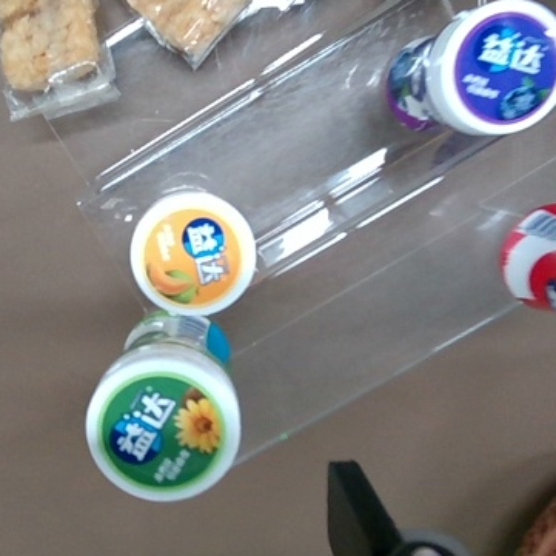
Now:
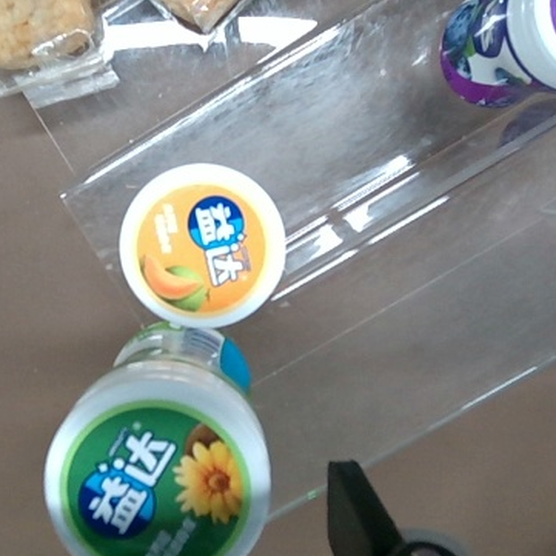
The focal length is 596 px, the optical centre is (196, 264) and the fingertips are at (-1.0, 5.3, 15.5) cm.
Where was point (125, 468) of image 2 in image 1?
[141, 417]
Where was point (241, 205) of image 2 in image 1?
[221, 224]
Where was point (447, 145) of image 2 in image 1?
[389, 164]
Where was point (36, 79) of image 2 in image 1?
[52, 102]
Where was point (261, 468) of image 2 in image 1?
[234, 416]
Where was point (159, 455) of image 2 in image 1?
[164, 408]
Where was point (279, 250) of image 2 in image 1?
[251, 256]
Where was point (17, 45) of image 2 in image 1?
[36, 73]
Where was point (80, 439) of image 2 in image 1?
[111, 398]
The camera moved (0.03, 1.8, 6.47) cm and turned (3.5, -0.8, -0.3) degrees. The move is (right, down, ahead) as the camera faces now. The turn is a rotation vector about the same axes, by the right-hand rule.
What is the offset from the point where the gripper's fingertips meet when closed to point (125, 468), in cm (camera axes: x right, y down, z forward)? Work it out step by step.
Match in image 1: (141, 417)
Lens distortion: small
With the camera's turn undone = (141, 417) rotated by (-3.5, 0.8, 0.3) degrees = (148, 456)
Parallax in x = 148 - 125 = 23 px
Pixels from centre = 148 - 196 = -48 px
Depth = (focal length * move right - pixels from centre * move ahead) / parallax = (596 * 0.03 - (-48) * 6.47) / 23 = (17.88 - (-310.56)) / 23 = 328.44 / 23 = 14.3 cm
Right of the camera = (x - centre x) * depth / focal length = (125 - 196) * 14.3 / 596 = -1.7 cm
Down from the camera = (y - centre y) * depth / focal length = (468 - 264) * 14.3 / 596 = 4.9 cm
Offset = (right, down, depth) - fingertips = (-1.7, 4.9, 14.3) - (-1.0, 5.3, 15.5) = (-0.7, -0.4, -1.2) cm
Would the fingertips close on that exact spot? yes
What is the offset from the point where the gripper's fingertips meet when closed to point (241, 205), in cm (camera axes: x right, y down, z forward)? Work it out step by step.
Match in image 1: (221, 224)
Lens distortion: small
With the camera's turn undone = (221, 224) rotated by (-3.5, 0.8, 0.3) degrees = (229, 261)
Parallax in y = 261 - 205 = 56 px
Pixels from centre = 261 - 264 = -3 px
Depth = (focal length * move down - pixels from centre * move ahead) / parallax = (596 * 1.8 - (-3) * 6.47) / 56 = (1072.8 - (-19.41)) / 56 = 1092.21 / 56 = 19.5 cm
Right of the camera = (x - centre x) * depth / focal length = (241 - 196) * 19.5 / 596 = 1.5 cm
Down from the camera = (y - centre y) * depth / focal length = (205 - 264) * 19.5 / 596 = -1.9 cm
Offset = (right, down, depth) - fingertips = (1.5, -1.9, 19.5) - (-1.0, 5.3, 15.5) = (2.5, -7.2, 4.0) cm
Would the fingertips close on that exact spot? no
